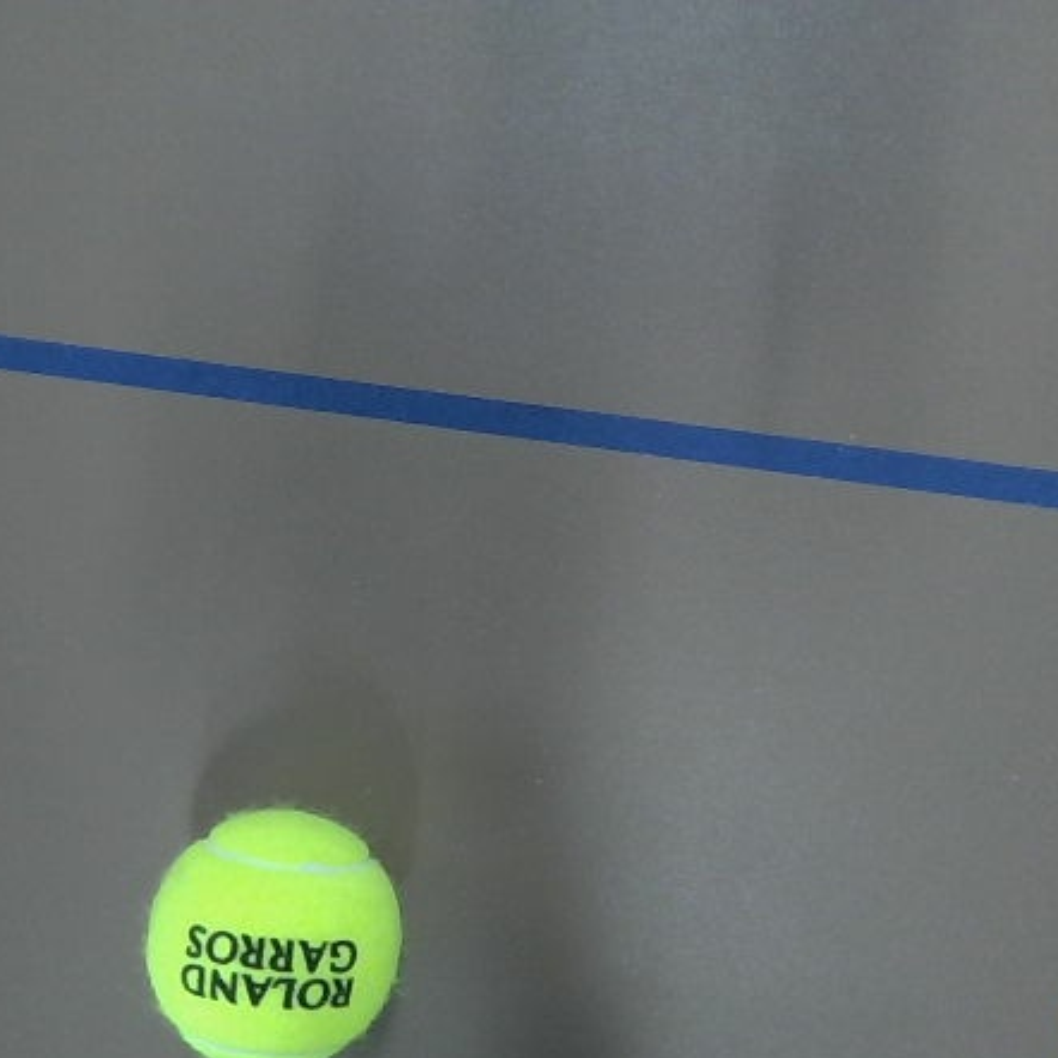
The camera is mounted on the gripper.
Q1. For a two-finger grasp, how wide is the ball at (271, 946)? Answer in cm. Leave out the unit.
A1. 6.5

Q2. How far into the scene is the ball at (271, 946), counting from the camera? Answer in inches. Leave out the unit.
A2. 10.9

